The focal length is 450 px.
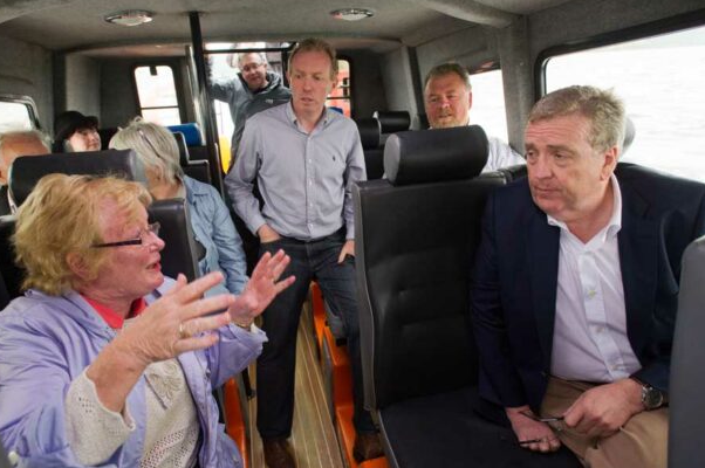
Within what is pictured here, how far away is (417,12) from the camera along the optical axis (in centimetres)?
464

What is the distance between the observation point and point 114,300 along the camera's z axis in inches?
48.1

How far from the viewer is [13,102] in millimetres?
4334

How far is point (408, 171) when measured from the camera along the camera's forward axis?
157 centimetres

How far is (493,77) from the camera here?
460 cm

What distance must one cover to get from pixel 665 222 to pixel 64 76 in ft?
20.0

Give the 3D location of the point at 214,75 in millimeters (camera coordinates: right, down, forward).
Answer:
(-1697, -1950, 5563)

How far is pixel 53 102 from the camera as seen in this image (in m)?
5.28

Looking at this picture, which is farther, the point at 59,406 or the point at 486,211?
the point at 486,211

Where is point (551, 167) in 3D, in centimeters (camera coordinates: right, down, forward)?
(59, -20, 137)

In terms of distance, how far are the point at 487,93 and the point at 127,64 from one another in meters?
5.21

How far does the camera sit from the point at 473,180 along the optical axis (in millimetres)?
1686

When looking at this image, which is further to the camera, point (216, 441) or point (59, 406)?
point (216, 441)

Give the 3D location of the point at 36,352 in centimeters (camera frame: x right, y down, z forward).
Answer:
(-70, 26, 97)

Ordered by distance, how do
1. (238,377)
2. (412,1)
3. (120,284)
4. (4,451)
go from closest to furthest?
1. (4,451)
2. (120,284)
3. (238,377)
4. (412,1)

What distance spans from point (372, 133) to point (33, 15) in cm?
305

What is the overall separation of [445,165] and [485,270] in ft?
1.29

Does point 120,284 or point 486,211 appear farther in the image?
point 486,211

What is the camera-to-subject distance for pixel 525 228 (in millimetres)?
1484

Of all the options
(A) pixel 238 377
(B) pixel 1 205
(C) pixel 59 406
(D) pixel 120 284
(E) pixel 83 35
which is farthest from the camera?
(E) pixel 83 35

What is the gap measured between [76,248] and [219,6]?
353 centimetres

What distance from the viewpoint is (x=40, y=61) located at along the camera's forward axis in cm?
492

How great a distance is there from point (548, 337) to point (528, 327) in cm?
7
